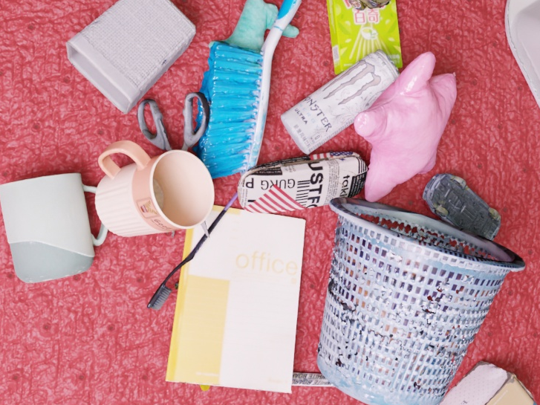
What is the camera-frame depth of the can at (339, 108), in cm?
82.1
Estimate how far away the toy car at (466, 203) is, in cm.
88.8
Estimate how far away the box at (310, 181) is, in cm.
81.4
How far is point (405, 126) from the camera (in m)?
0.775
